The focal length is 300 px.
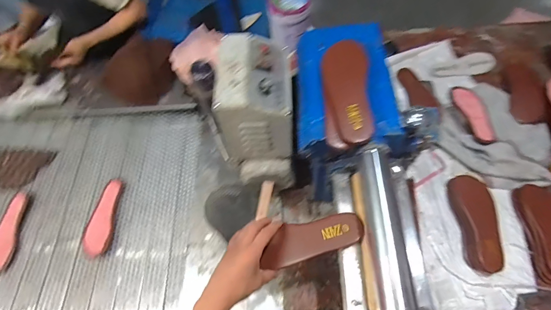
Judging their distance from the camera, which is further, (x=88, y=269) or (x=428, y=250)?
(x=88, y=269)

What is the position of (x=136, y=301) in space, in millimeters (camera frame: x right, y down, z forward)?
(-362, 380, 777)

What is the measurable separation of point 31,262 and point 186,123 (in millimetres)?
576

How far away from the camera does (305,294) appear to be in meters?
0.704

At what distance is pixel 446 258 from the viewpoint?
2.355ft

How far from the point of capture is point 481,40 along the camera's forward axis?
1077 millimetres

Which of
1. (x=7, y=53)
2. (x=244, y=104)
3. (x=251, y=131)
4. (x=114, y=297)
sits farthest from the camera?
(x=7, y=53)

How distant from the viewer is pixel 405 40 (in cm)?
112.5

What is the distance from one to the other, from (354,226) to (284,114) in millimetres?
237

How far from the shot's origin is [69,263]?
811mm

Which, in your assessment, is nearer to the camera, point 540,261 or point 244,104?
point 244,104

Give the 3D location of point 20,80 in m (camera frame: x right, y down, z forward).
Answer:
(-0.896, -0.261, 1.051)

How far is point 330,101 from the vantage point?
1.728 ft

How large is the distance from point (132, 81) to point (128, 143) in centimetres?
22.1

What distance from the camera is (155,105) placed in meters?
1.031

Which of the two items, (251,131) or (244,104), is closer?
(244,104)

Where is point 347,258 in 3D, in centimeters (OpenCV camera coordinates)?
(12.2, 17.4, 50.4)

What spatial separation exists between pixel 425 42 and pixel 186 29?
910mm

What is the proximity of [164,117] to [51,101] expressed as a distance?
0.353 meters

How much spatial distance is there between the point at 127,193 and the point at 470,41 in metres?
1.288

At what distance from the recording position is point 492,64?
974 mm

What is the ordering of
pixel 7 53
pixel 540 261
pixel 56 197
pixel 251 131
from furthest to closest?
pixel 7 53 → pixel 56 197 → pixel 540 261 → pixel 251 131

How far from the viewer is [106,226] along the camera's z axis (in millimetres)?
850
